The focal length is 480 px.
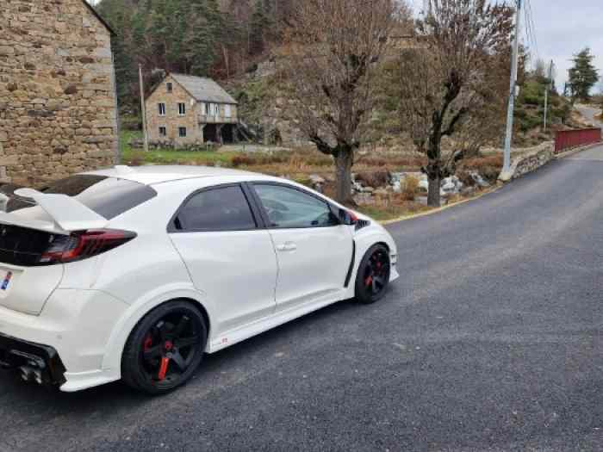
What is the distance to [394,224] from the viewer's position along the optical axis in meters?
10.6

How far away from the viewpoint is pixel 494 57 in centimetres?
1683

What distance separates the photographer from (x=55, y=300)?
2.97 metres

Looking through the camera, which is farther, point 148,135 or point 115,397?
point 148,135

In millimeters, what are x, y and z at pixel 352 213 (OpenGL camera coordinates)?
(555, 140, -5180)

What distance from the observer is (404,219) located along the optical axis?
37.4 ft

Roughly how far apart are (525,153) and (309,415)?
2200 cm

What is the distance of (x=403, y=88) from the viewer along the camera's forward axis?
17141mm

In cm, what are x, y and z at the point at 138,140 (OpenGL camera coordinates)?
(-1913, 999, -5603)

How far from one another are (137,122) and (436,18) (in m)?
59.0

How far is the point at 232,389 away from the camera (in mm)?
3547

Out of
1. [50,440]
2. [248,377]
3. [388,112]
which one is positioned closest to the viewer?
[50,440]

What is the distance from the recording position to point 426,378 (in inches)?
147

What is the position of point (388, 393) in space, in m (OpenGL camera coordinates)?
(0.63, -1.22, -3.50)

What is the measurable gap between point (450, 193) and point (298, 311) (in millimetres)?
18934

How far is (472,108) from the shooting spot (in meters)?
16.8

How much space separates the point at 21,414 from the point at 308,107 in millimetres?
11891

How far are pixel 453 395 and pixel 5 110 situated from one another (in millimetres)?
14413

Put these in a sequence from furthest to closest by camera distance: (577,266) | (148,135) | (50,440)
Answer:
(148,135), (577,266), (50,440)

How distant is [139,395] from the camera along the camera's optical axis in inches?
136

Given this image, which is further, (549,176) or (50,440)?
(549,176)

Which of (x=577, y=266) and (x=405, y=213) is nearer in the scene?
(x=577, y=266)

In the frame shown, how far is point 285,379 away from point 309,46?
12001 mm
